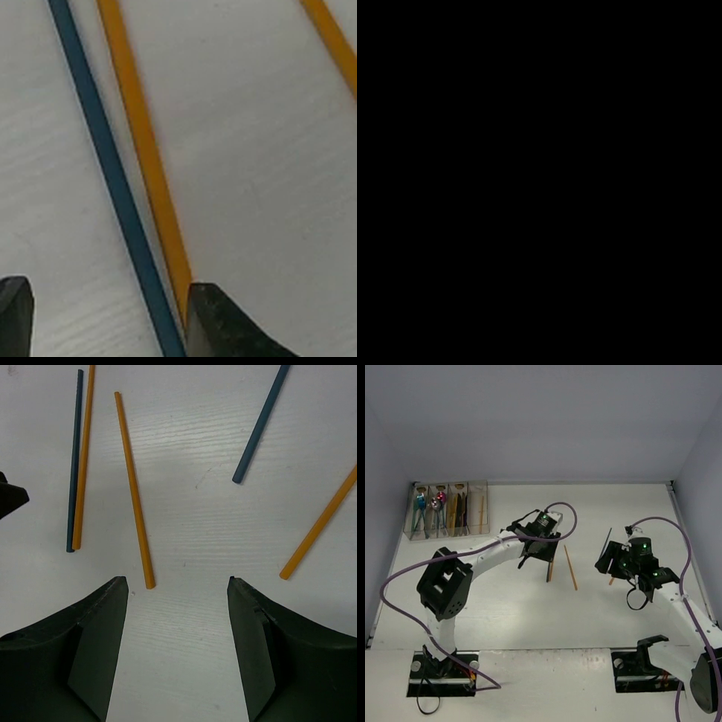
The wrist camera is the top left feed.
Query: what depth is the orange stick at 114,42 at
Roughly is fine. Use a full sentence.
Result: The estimated depth of the orange stick at 114,42 from the camera is 19 cm.
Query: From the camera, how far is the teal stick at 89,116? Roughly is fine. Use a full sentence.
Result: The teal stick at 89,116 appears at a camera distance of 19 cm.
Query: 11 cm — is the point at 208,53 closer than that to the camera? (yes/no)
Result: no
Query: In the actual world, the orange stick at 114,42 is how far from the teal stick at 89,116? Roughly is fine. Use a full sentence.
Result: The distance of the orange stick at 114,42 from the teal stick at 89,116 is about 2 cm.
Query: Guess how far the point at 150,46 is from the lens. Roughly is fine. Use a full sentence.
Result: The point at 150,46 is at a depth of 19 cm.
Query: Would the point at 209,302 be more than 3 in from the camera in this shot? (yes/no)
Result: yes
